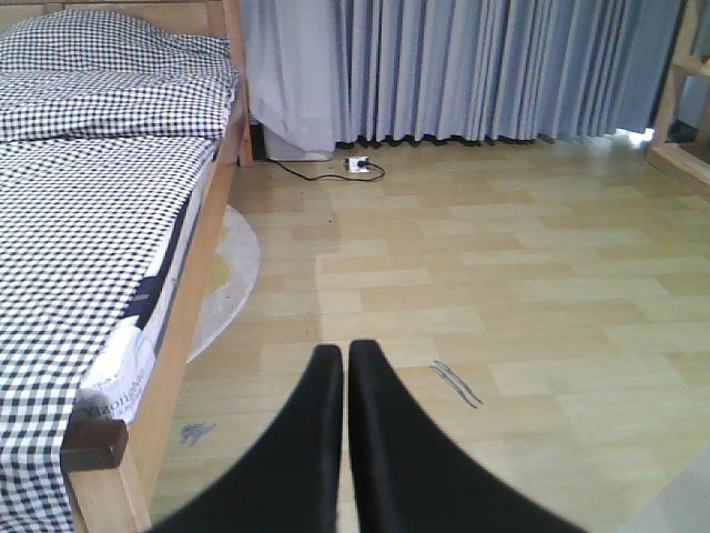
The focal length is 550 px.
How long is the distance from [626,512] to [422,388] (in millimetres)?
482

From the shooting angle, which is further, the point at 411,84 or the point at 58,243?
the point at 411,84

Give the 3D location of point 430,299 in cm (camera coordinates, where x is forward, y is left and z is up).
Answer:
(168.2, -26.6, -16.9)

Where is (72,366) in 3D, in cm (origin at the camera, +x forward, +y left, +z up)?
(76.6, 37.4, -16.9)

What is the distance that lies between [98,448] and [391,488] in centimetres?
77.1

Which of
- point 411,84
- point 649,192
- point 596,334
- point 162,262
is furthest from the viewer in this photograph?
point 411,84

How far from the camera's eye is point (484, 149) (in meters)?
2.797

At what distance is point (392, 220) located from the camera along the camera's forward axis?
2.132 m

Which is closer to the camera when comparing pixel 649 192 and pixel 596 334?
pixel 596 334

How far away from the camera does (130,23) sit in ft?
6.367

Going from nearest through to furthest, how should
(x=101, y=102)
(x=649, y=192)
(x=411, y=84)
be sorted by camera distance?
(x=101, y=102)
(x=649, y=192)
(x=411, y=84)

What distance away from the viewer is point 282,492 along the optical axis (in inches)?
2.94

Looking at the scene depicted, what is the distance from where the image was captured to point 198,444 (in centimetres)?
122.1

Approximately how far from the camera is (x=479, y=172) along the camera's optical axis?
2.544 metres

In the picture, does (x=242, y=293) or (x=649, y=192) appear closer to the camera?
(x=242, y=293)

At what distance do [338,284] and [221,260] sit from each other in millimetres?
409

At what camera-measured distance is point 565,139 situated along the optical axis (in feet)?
9.726

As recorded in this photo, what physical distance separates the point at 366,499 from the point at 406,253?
6.052ft

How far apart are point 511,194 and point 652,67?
50.20 inches

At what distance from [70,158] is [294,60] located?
1279 millimetres

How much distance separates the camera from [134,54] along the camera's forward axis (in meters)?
1.851

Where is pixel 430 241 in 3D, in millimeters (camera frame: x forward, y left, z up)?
(1991, -315, 9)

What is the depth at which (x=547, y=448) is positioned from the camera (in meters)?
1.211
